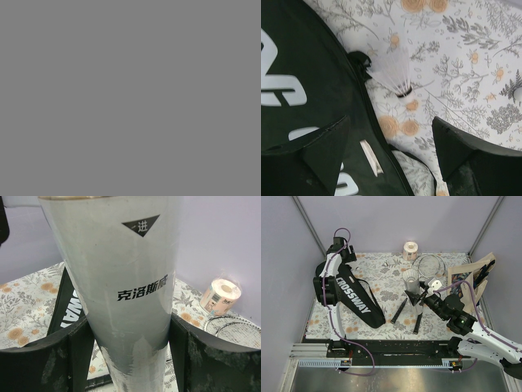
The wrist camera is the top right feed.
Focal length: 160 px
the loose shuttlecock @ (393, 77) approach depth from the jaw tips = 107 mm
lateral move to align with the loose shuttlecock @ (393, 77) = 4 mm to the right
